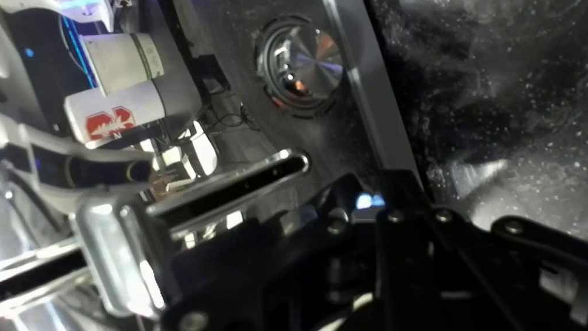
> From where this photo was taken, how far away is the spot at pixel (449, 205)? Use a full sentence.
The picture puts the spot at pixel (449, 205) at a depth of 195 mm.
> From where this photo was taken, how far away is the spot at pixel (452, 15)? Tell me briefly.
The spot at pixel (452, 15) sits 162 mm from the camera.
> camera to the spot at pixel (525, 238) distance pls
Answer in a sentence.
The distance between the camera and the spot at pixel (525, 238) comes out to 113 mm.
> Distance of the spot at pixel (300, 147) from the lens? Use a full sentence.
The spot at pixel (300, 147) lies at roughly 159 mm from the camera.
> Range to the spot at pixel (564, 120)? Use a full sentence.
In this image, the depth of the spot at pixel (564, 120) is roughly 146 mm.
> how far is the spot at pixel (300, 147) from the spot at pixel (452, 15) in real life
Use a full sentence.
The Euclidean distance from the spot at pixel (452, 15) to the spot at pixel (300, 147) measures 79 mm.
> Is the spot at pixel (419, 106) farther from the camera than the spot at pixel (407, 218), or is it the other way around? Use a full sentence.
In this photo, of the spot at pixel (419, 106) and the spot at pixel (407, 218), the more distant one is the spot at pixel (419, 106).
> how far apart the spot at pixel (525, 238) and the spot at pixel (449, 205)
Use a full sentence.
The spot at pixel (449, 205) lies at a distance from the spot at pixel (525, 238) of about 82 mm.
